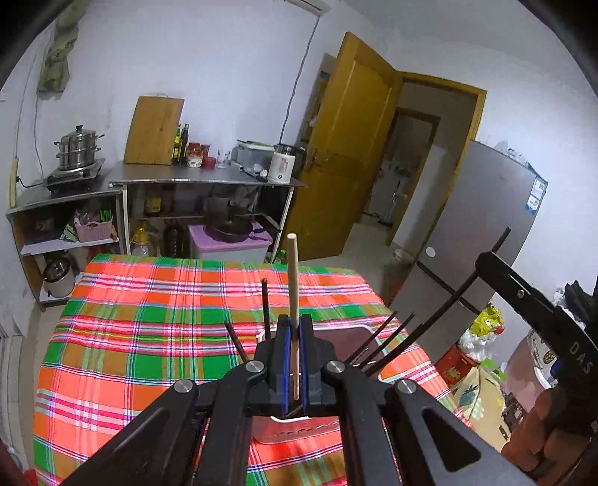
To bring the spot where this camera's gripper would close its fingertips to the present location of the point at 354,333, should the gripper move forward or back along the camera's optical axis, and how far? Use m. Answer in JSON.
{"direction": "forward", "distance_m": 0.155}

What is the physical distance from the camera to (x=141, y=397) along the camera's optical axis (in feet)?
0.720

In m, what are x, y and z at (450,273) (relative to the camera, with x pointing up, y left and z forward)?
(-0.061, -0.814, 1.016)

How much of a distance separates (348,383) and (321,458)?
0.280 metres

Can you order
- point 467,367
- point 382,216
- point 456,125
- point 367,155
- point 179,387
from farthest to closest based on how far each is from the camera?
point 382,216 → point 456,125 → point 367,155 → point 467,367 → point 179,387

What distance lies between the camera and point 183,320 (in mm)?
357

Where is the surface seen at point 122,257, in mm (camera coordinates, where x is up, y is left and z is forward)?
(10, 428, 449)

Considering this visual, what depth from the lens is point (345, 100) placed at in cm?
132.5

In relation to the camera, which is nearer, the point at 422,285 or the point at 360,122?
the point at 422,285

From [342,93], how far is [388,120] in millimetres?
634

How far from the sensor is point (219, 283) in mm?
491

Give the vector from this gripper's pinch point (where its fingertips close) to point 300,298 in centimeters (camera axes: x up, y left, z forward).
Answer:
(-5.0, -0.9, 39.8)

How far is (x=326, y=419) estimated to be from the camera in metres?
0.219

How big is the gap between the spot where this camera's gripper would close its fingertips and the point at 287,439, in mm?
239

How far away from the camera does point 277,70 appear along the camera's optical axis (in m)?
1.242

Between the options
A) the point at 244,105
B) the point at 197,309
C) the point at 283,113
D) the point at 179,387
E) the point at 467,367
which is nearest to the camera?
the point at 179,387

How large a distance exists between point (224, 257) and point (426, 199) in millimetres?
2562

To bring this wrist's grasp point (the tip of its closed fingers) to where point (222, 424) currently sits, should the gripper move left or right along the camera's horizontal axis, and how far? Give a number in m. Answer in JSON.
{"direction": "left", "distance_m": 0.021}

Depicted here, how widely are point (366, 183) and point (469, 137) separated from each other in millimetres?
1063

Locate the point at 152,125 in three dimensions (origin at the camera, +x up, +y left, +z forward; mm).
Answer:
(826, 873, 1009)

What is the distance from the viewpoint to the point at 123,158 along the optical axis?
3.391ft

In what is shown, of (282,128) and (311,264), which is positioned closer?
(282,128)

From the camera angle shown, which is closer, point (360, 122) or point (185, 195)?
point (185, 195)

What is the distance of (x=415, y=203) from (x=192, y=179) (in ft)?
8.968

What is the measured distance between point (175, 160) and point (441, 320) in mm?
1867

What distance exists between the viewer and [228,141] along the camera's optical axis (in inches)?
55.49

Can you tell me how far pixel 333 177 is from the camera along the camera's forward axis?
1704 millimetres
